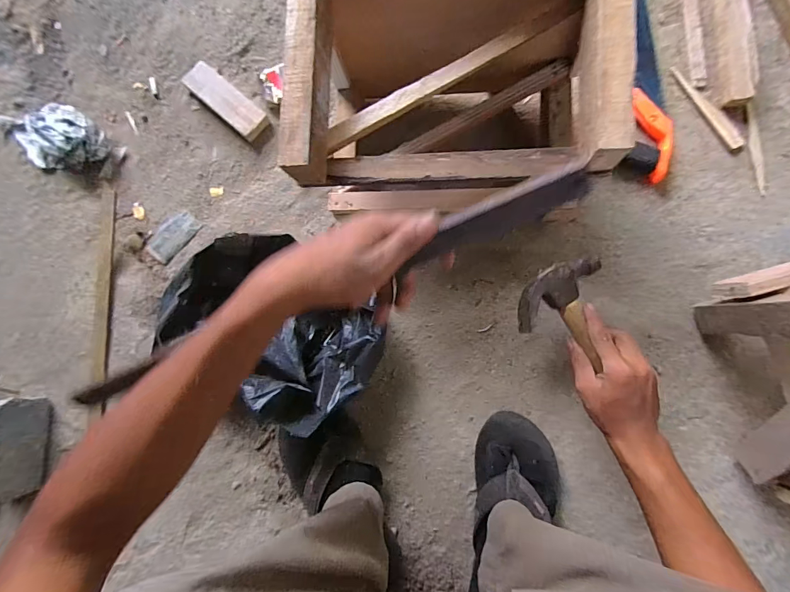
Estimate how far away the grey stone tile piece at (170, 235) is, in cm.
59.7
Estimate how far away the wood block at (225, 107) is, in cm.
60.1
